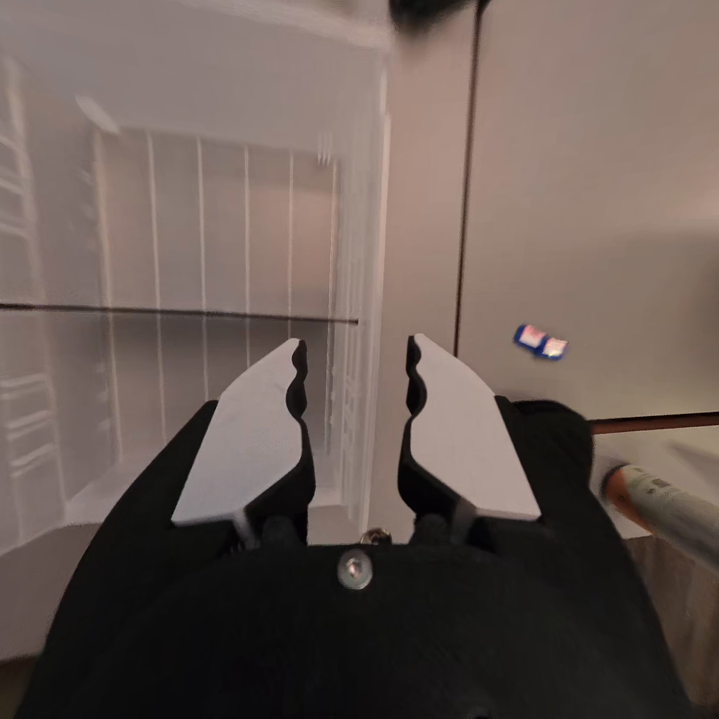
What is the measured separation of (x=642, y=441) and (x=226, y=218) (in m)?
0.553

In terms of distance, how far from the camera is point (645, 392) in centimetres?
38.5

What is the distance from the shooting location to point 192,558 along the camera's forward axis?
5.5 centimetres

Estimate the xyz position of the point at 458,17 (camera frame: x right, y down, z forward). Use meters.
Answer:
(0.083, -0.287, 0.253)

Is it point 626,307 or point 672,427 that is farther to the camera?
point 672,427

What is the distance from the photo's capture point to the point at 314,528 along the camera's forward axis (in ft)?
0.985

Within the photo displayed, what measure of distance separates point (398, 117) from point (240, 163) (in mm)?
139

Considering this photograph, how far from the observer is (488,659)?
0.134ft

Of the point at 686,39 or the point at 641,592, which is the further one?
the point at 686,39

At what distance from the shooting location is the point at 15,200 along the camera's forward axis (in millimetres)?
169

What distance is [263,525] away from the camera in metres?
0.066

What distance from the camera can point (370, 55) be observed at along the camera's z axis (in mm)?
159

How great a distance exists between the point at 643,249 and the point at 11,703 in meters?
0.876

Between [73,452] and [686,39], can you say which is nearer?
[73,452]

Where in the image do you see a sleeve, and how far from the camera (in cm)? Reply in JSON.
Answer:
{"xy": [661, 501], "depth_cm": 34.1}

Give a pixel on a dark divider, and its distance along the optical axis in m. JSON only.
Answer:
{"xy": [175, 310], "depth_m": 0.247}

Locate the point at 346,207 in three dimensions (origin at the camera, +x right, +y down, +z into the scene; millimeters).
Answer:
(-11, -129, 255)

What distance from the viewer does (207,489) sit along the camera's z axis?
6.7cm

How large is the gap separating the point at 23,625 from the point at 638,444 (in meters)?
0.684
